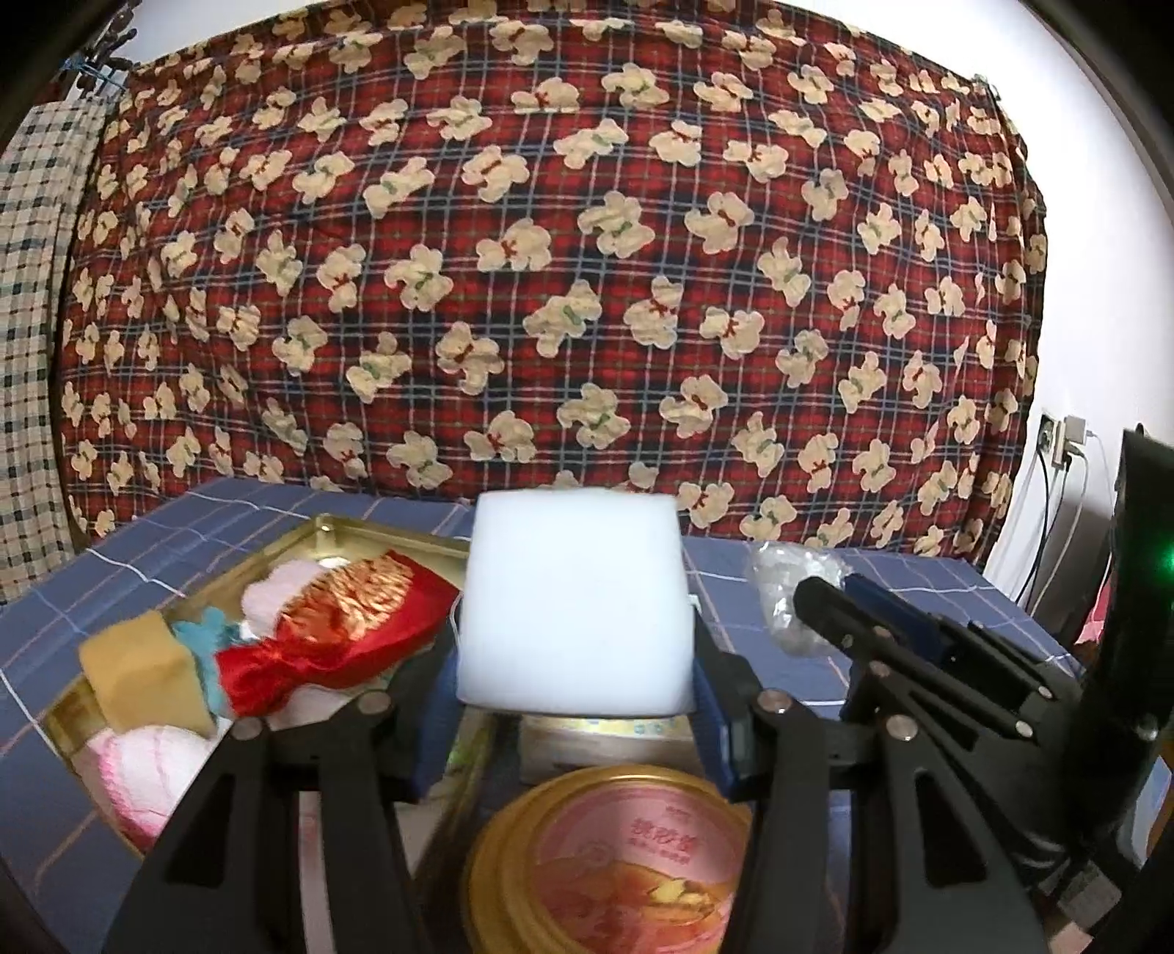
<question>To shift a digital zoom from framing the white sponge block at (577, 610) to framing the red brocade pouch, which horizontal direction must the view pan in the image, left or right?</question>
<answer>left</answer>
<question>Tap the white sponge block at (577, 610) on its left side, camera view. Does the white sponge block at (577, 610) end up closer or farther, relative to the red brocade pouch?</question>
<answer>farther</answer>
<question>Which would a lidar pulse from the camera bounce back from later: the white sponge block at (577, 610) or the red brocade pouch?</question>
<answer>the red brocade pouch</answer>
